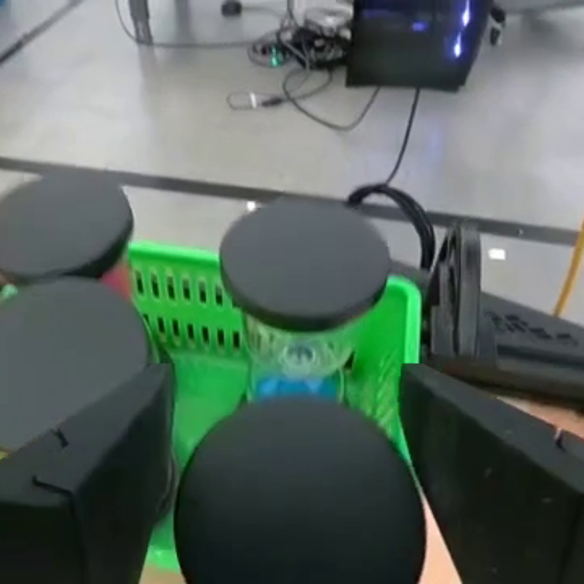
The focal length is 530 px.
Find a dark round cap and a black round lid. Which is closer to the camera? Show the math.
Dark round cap: at (299, 510), depth ≈ 7.8 cm
Black round lid: at (305, 257), depth ≈ 15.0 cm
Depths: 7.8 < 15.0
Closer: dark round cap
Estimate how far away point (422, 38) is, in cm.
191.0
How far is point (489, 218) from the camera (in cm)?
153.1
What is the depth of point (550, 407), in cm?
22.3
